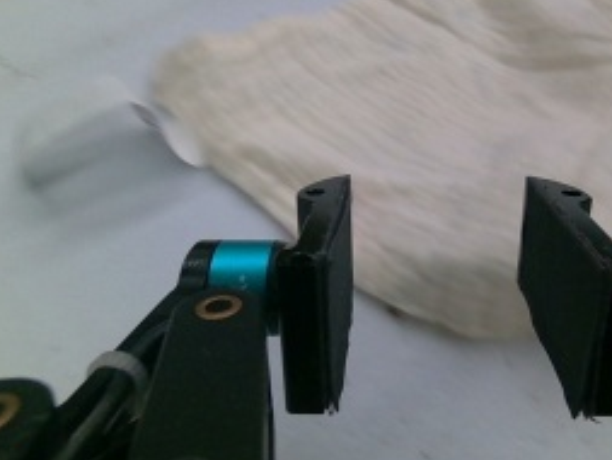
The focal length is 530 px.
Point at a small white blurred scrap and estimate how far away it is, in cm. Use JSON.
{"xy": [81, 144], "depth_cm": 20.1}
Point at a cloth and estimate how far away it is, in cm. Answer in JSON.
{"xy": [601, 112], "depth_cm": 24.6}
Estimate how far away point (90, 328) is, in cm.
15.8
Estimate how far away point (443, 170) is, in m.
0.210
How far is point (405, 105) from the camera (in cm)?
23.2
